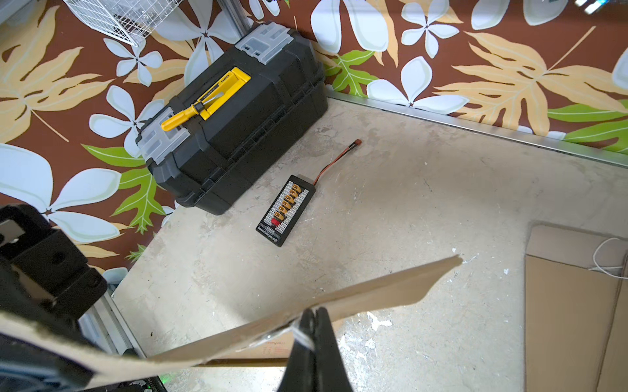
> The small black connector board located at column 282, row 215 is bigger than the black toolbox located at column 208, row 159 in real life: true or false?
false
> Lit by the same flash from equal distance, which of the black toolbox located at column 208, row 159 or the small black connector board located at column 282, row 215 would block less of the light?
the small black connector board
